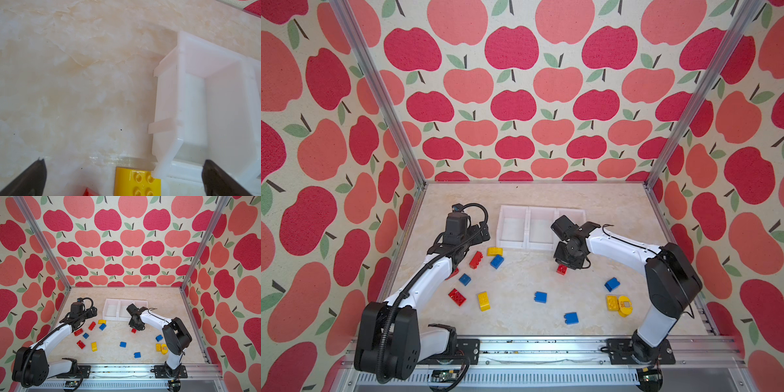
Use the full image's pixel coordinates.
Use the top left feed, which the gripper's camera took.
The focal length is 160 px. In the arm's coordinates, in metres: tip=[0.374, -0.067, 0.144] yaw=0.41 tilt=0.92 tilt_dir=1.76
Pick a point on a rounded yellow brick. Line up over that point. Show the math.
Rounded yellow brick: at (137, 184)
Going straight down, the gripper lands at: (94, 160)
Gap right in the image ~ 0.052 m
Gap up in the image ~ -0.027 m
Image right, in the arm's axes = (cos(yaw), sin(yaw)) = (cos(0.41), sin(0.41)) = (0.917, 0.399)
Image up, in the arm's axes = (-sin(yaw), cos(yaw)) = (-0.399, 0.917)
Move = gap right * image right + gap up * image up = 0.052 * (0.917, 0.399) + (-0.027) * (-0.399, 0.917) = (0.058, -0.004) m
Target = tip + move = (0.374, -0.067) + (0.058, -0.004) = (0.432, -0.071) m
Length of the move = sqrt(0.058**2 + (-0.004)**2) = 0.058 m
Lined up to begin with (within 0.02 m)? 0.058 >= 0.02, so no
